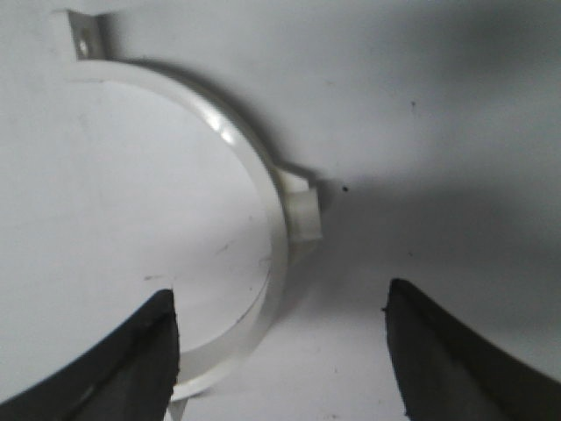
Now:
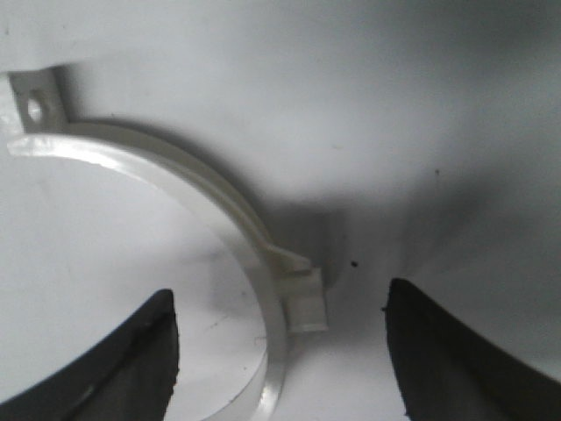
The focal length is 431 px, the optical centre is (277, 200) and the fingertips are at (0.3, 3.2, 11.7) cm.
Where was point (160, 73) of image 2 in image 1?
[185, 20]
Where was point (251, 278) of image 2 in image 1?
[261, 197]
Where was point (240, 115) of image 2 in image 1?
[249, 56]
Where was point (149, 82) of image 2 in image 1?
[175, 28]
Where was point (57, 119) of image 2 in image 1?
[99, 56]
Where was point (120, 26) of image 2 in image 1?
out of view
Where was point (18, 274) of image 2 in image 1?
[56, 201]
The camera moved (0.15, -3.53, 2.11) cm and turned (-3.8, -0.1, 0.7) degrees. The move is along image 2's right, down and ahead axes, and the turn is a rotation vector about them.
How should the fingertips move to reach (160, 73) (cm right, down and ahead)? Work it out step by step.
In image 1: (185, 20)
Lens distortion: small
Corrected for the turn = (185, 20) rotated by (3.8, 0.1, -0.7) degrees = (181, -13)
Parallax in y = -13 - 73 = -86 px
Pixels from centre = -13 - 200 = -213 px
Depth = (focal length * move down - pixels from centre * move ahead) / parallax = (431 * (-3.53) - (-213) * 2.11) / (-86) = (-1521.43 - (-449.43)) / (-86) = -1072 / (-86) = 12.5 cm
Right of the camera = (x - centre x) * depth / focal length = (160 - 277) * 12.5 / 431 = -3.4 cm
Down from the camera = (y - centre y) * depth / focal length = (73 - 200) * 12.5 / 431 = -3.7 cm
From the fingertips = (right, down, depth) - fingertips = (-3.4, -3.7, 12.5) - (0.3, 3.2, 11.7) = (-3.7, -6.9, 0.8) cm
Between the fingers? no
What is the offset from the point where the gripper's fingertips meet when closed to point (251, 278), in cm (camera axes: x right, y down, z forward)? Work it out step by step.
In image 1: (261, 197)
Lens distortion: small
Corrected for the turn = (261, 197) rotated by (3.8, 0.1, -0.7) degrees = (262, 169)
Parallax in y = 169 - 278 = -109 px
Pixels from centre = 169 - 200 = -31 px
Depth = (focal length * move down - pixels from centre * move ahead) / parallax = (431 * (-3.53) - (-31) * 2.11) / (-109) = (-1521.43 - (-65.41)) / (-109) = -1456.02 / (-109) = 13.4 cm
Right of the camera = (x - centre x) * depth / focal length = (251 - 277) * 13.4 / 431 = -0.8 cm
Down from the camera = (y - centre y) * depth / focal length = (278 - 200) * 13.4 / 431 = 2.4 cm
From the fingertips = (right, down, depth) - fingertips = (-0.8, 2.4, 13.4) - (0.3, 3.2, 11.7) = (-1.1, -0.8, 1.7) cm
Between the fingers? no
